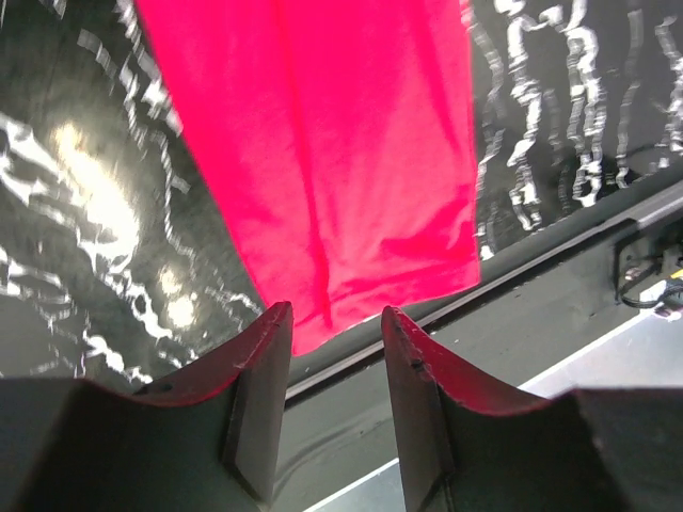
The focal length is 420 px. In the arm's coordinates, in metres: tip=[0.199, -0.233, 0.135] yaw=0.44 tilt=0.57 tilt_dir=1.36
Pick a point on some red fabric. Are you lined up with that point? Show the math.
Red fabric: at (326, 111)
Where the gripper would land: (267, 214)
Offset right in the picture ~ 0.037 m
Offset up in the picture ~ 0.059 m
Picture right, in the arm's axes = (cos(yaw), sin(yaw)) = (cos(0.44), sin(0.44)) = (0.905, 0.426)
Picture up, in the arm's axes = (-sin(yaw), cos(yaw)) = (-0.426, 0.905)
Move = offset right * picture right + offset up * picture up = 0.037 * (0.905, 0.426) + 0.059 * (-0.426, 0.905) = (0.008, 0.069) m
New position = tip + move = (0.199, -0.233) + (0.008, 0.069) = (0.207, -0.164) m
Distance to move = sqrt(0.008**2 + 0.069**2) = 0.069 m
Lined up (within 0.02 m)? 0.069 >= 0.02, so no
